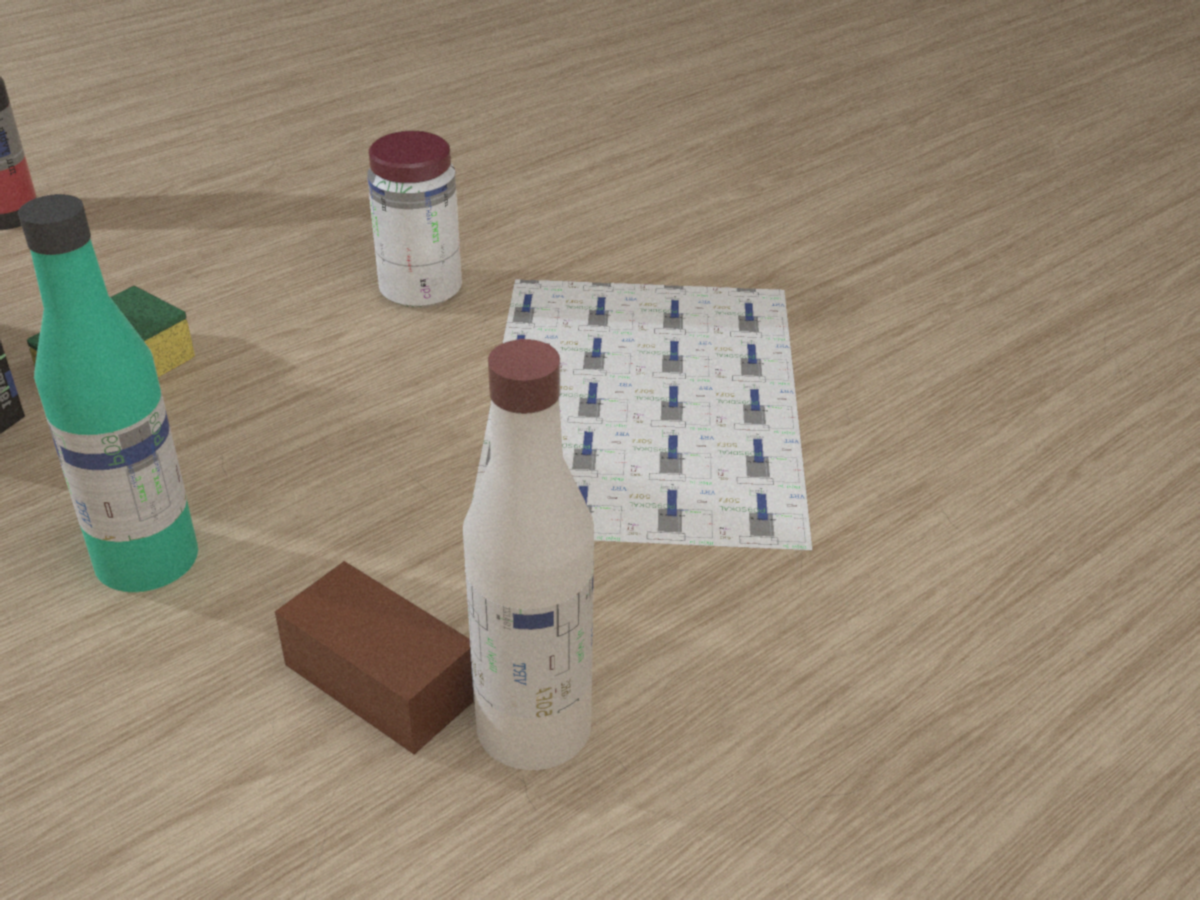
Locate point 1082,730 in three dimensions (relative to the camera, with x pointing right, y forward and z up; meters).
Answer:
(0.253, 0.692, -0.147)

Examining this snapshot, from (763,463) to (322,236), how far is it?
0.442 metres

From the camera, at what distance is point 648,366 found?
0.946 m

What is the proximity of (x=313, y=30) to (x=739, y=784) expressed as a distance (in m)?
1.061

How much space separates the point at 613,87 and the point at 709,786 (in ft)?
2.795

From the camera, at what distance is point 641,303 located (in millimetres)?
1011

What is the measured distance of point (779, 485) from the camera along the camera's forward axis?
84.4cm

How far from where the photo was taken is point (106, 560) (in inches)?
29.48

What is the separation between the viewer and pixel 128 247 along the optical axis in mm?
1067

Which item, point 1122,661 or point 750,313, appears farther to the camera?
point 750,313

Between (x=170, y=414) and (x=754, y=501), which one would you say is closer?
(x=754, y=501)

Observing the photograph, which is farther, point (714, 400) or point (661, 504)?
point (714, 400)

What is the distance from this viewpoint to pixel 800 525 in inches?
32.07

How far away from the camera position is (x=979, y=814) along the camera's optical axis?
0.650 metres

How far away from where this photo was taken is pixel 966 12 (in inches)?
59.09

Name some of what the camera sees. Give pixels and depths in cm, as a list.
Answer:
- bottle (529,572): 58.1 cm

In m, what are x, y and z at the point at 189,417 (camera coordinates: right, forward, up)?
(-0.277, 0.892, 0.022)

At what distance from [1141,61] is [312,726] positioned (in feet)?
3.782
